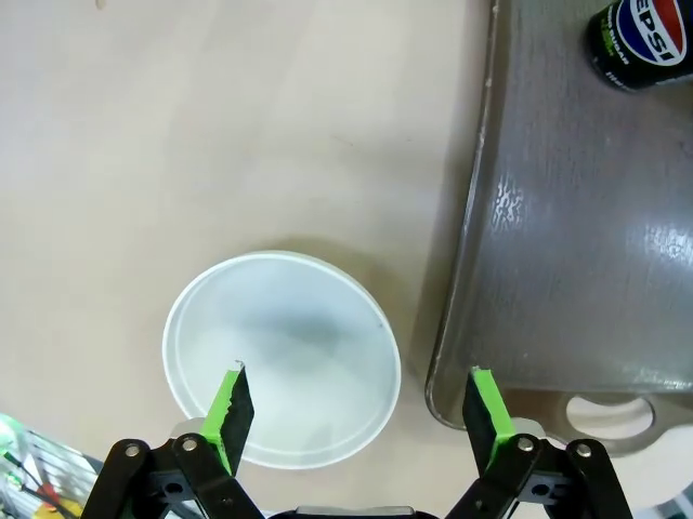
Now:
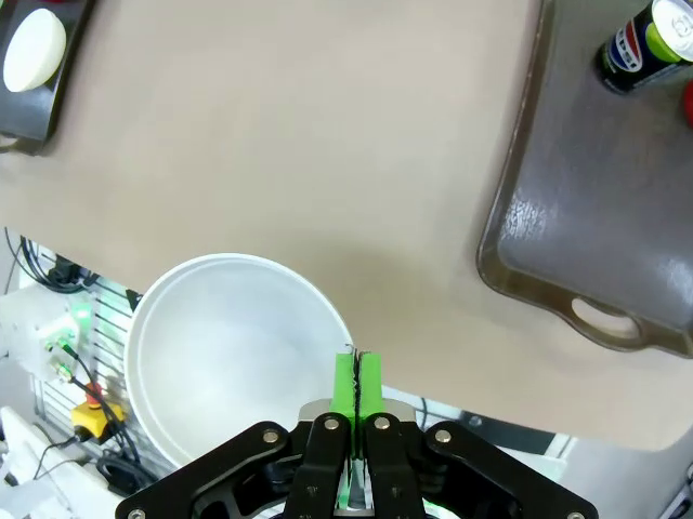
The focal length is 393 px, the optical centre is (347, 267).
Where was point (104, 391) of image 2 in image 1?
[58, 489]
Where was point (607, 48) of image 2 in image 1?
[613, 22]
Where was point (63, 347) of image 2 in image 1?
[4, 456]
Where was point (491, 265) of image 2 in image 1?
[448, 393]
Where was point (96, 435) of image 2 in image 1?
out of view
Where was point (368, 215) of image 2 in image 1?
[257, 343]
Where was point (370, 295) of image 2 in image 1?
hidden
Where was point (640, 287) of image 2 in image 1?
[655, 359]
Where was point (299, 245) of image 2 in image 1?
hidden
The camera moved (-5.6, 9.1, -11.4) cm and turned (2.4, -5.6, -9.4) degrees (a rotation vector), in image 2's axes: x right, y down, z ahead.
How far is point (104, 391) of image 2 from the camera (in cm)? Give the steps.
Match in image 1: (58, 489)
Lens distortion: too large to triangulate
Depth by eye ≈ 62.1 cm
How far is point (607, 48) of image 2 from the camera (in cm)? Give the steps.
Match in image 1: (613, 22)
Lens distortion: too large to triangulate
Depth by eye ≈ 23.8 cm
